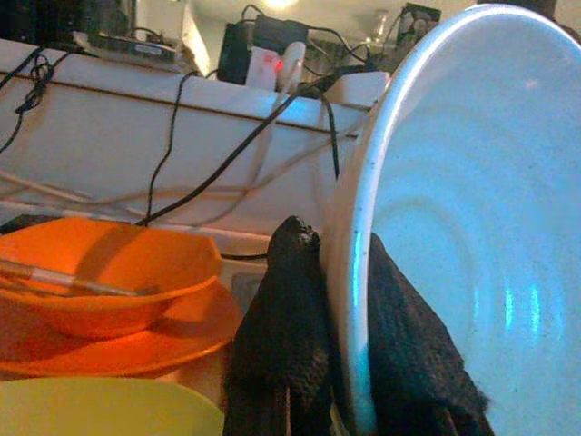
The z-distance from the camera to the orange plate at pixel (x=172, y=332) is 33 centimetres.
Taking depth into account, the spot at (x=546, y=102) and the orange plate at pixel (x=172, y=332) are 32 centimetres apart.
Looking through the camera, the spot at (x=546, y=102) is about 13 centimetres away.
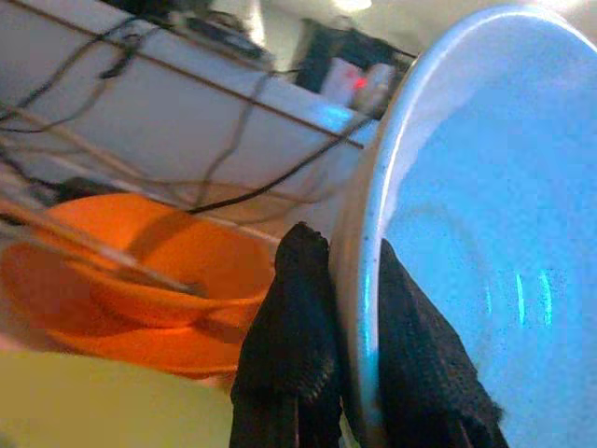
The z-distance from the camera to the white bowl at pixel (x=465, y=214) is 14 centimetres.
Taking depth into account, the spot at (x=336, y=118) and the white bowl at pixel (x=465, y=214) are 37 centimetres apart.
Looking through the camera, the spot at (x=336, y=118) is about 49 centimetres away.
